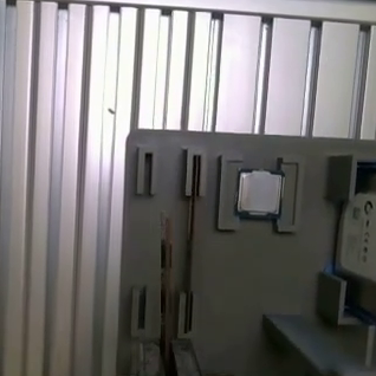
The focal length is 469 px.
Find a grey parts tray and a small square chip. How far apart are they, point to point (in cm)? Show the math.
Grey parts tray: pixel (248, 278), depth ≈ 37.7 cm
Small square chip: pixel (260, 191), depth ≈ 35.9 cm
Difference across the image ≈ 6.9 cm
Depth difference = 37.7 - 35.9 = 1.8 cm
Straight-line distance = √(difference across the image² + depth difference²) = √(6.9² + 1.8²) = 7.1 cm
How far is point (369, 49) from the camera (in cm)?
36.8
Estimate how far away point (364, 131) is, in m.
0.375
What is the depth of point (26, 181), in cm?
37.3
